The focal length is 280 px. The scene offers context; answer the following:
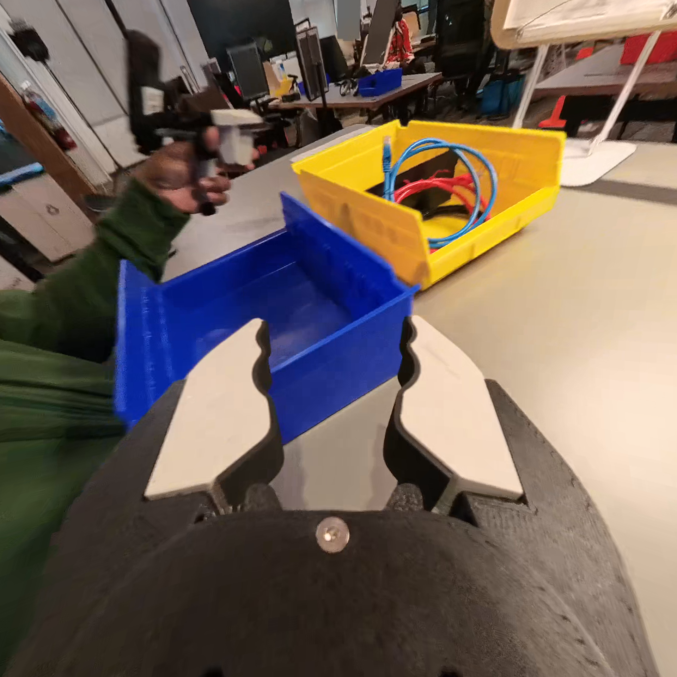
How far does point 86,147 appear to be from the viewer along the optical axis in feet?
15.412

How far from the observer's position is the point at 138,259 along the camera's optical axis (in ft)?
1.324

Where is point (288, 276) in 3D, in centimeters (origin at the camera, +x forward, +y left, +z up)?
(42.4, 7.5, 9.3)

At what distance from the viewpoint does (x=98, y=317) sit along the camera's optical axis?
1.315 ft

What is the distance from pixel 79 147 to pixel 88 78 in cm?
125.8

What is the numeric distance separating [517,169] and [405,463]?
43.3 centimetres

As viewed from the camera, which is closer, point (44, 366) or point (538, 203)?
point (44, 366)

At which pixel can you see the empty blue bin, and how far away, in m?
(329, 381), 0.219 m

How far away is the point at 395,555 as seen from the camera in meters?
0.047

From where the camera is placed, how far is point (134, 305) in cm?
28.2

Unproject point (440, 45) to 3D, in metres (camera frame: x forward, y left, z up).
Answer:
(3.029, -1.092, 3.122)

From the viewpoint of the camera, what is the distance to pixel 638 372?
0.228m

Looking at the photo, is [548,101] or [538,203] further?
[548,101]

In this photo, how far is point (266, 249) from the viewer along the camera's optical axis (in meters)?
0.415

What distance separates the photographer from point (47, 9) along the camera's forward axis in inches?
165.89

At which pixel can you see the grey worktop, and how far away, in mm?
(531,329), 276 mm

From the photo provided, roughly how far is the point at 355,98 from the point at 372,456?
2885 mm

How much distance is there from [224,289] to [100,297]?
0.167 m

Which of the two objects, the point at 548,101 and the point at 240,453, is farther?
the point at 548,101
